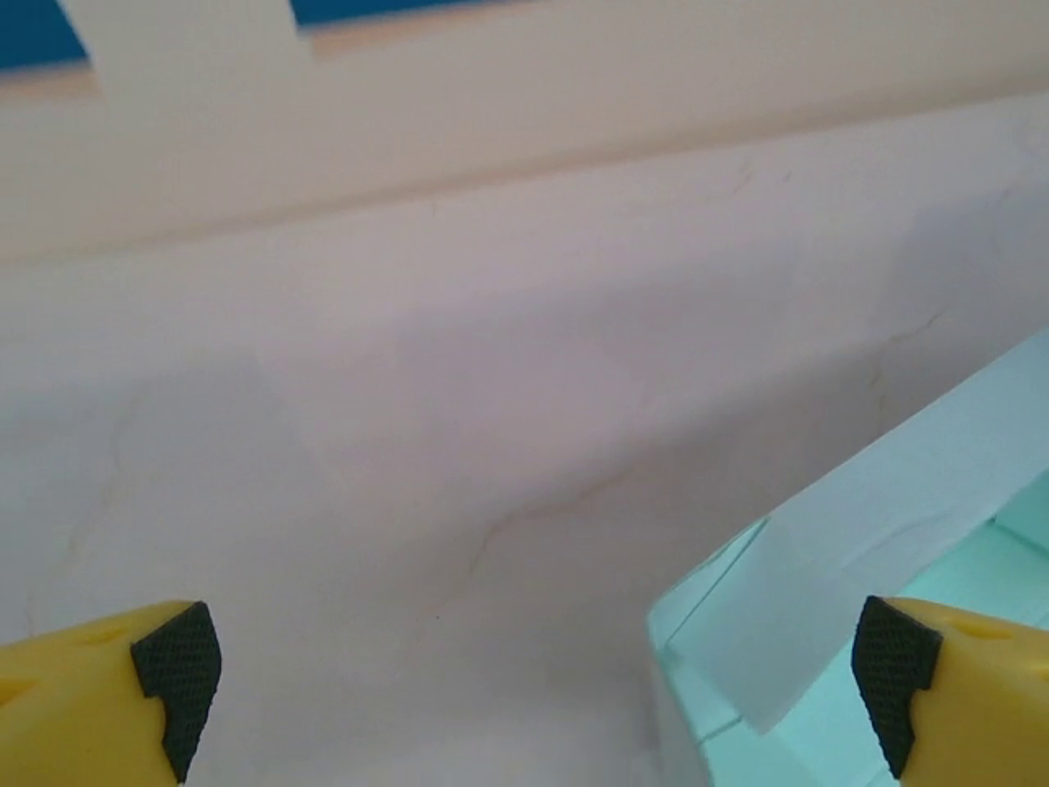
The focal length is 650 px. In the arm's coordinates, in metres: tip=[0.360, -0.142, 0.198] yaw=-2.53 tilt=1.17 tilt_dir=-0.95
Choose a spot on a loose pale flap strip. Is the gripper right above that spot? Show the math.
Loose pale flap strip: pixel (885, 525)
Going straight down, the gripper lands: below the picture
Error right in the picture ≈ 0.096 m
Error up in the picture ≈ 0.053 m
Picture right, in the arm's axes = (cos(yaw), sin(yaw)) = (cos(-2.53), sin(-2.53)) = (-0.819, -0.574)
Picture up, in the arm's axes = (-sin(yaw), cos(yaw)) = (0.574, -0.819)
Move = error right × picture right + error up × picture up = 0.096 × (-0.819, -0.574) + 0.053 × (0.574, -0.819) = (-0.048, -0.099) m
Goal = tip + move = (0.360, -0.142) + (-0.048, -0.099) = (0.312, -0.241) m
Distance to move = √((-0.048)² + (-0.099)²) = 0.110 m
Lined up (within 0.02 m)? 0.110 ≥ 0.02, so no
